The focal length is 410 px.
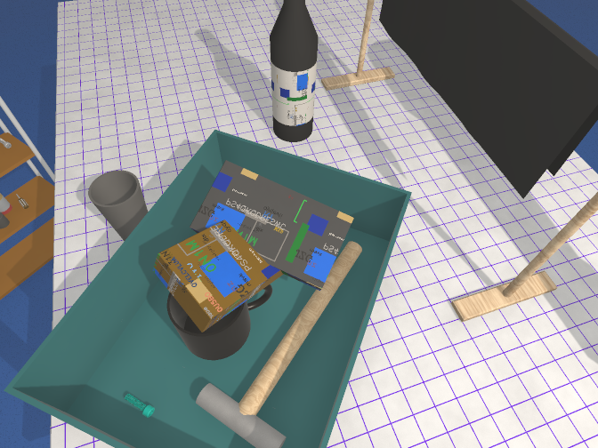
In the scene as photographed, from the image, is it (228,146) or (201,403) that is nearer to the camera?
(201,403)

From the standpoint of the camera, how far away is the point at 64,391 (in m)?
0.473

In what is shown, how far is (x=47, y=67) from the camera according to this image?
234.2 centimetres

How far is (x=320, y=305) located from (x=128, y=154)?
1.484ft

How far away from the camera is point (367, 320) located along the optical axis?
0.440 m

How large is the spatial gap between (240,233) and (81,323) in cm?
20.1

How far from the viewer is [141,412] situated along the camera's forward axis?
492mm

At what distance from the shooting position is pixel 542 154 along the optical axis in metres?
0.445

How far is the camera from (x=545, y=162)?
1.453 ft

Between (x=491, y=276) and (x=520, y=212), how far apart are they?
5.83 inches

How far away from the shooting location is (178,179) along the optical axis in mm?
551

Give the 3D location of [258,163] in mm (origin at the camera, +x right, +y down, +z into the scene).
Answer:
(-61, -93, 621)

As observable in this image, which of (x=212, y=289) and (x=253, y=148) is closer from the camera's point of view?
(x=212, y=289)

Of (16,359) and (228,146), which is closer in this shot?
(228,146)

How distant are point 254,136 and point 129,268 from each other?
14.45 inches

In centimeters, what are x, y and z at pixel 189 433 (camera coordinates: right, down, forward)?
(-12.7, 24.4, 47.9)

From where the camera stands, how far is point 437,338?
1.816 feet
